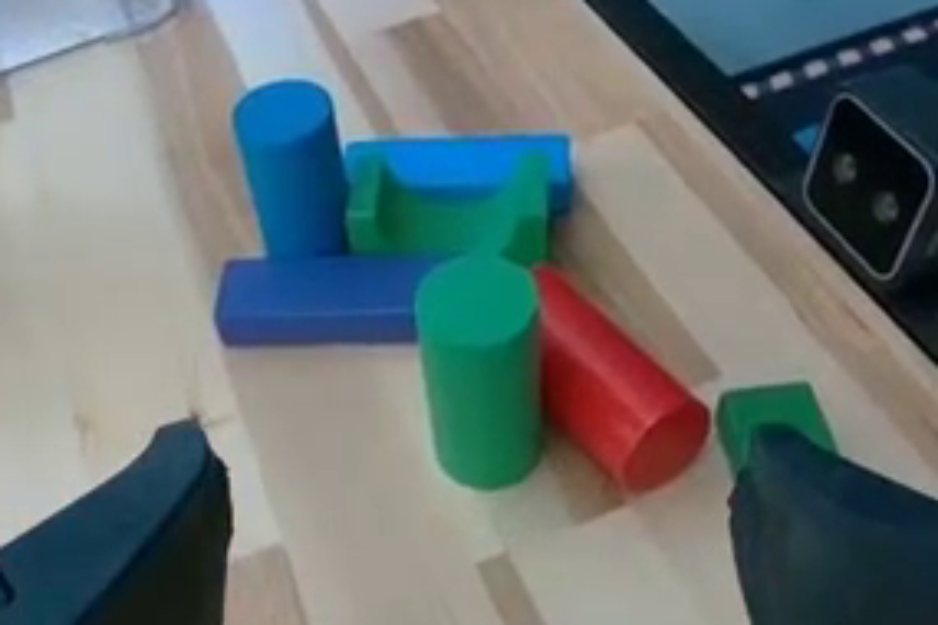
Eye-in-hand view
**1.5 centimetres of clearance, enough for the green cylinder at [475, 304]? Reply YES or NO.**
NO

**How far does the green cylinder at [475, 304] lie from the point of view of this shot? Give it in centimeters.**
about 24.8 centimetres

